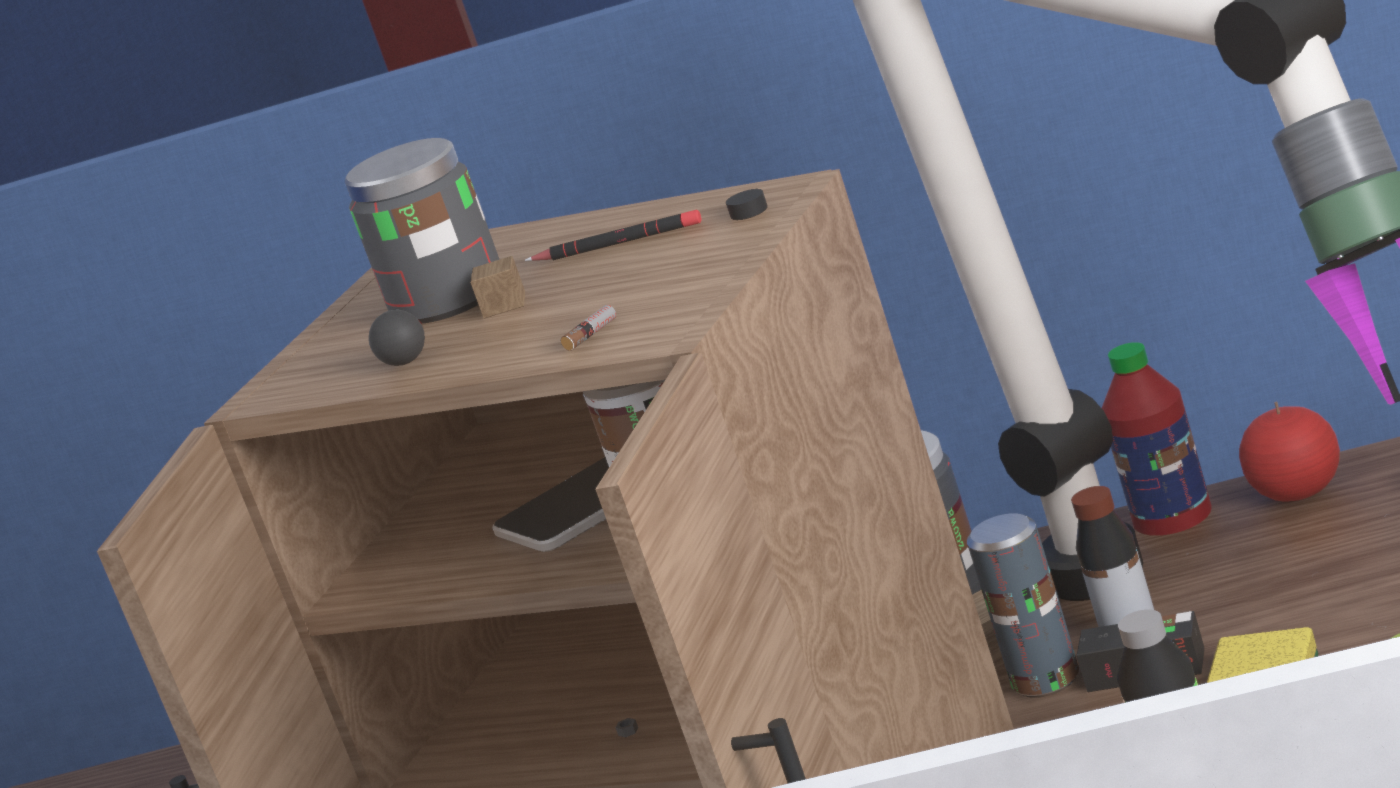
(1) The jar at (421,227) closer than point (480,68)? Return JSON.
Solution: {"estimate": true}
(2) Is point (1068,131) farther from the camera than the battery at (588,327)? Return JSON.
Solution: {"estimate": true}
(3) Depth to the nut at (626,727), please. Report lengths in m. Return JSON.
Solution: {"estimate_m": 1.97}
(4) What depth would a depth sensor at the camera report for point (431,729)? Report lengths in m. Return JSON.
Solution: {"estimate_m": 2.07}
(5) Find the depth of point (820,7). Report lengths in m. Return JSON.
Solution: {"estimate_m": 2.62}
